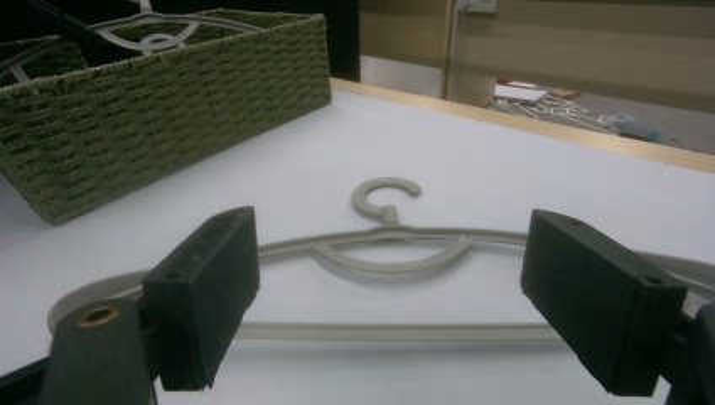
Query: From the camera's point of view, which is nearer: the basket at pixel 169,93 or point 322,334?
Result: Point 322,334
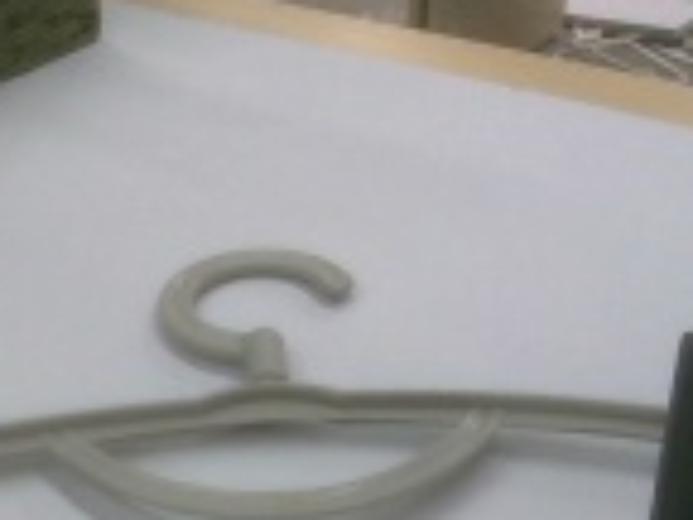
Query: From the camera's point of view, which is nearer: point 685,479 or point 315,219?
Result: Point 685,479
